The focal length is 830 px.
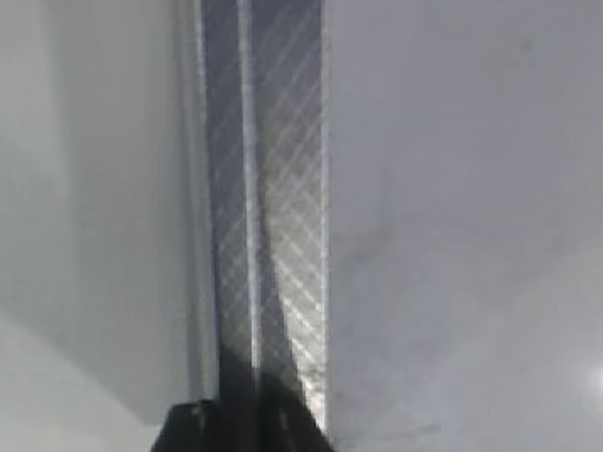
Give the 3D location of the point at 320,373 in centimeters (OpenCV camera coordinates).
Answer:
(0.3, 2.1, 12.0)

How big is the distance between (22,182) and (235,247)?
0.030 metres

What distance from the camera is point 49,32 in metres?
0.103

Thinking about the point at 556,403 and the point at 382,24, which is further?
the point at 556,403

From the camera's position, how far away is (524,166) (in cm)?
11.8

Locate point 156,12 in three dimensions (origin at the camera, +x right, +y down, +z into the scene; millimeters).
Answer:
(-18, -27, 105)

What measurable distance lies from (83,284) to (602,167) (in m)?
0.075

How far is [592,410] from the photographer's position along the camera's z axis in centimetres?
13.8

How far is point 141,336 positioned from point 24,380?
1.8 centimetres

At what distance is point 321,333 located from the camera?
0.118 metres

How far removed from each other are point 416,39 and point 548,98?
0.83 inches

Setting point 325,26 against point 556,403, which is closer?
point 325,26

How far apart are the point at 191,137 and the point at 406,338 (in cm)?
4.3

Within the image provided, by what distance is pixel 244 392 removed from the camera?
0.378 ft

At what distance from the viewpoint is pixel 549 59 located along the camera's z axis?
0.373ft

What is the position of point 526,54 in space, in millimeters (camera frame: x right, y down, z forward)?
(29, -22, 112)

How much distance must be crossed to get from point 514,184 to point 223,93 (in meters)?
0.043

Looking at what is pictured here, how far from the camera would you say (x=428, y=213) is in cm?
11.7

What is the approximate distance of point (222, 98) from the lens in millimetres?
104

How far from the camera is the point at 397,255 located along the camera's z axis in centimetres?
11.8
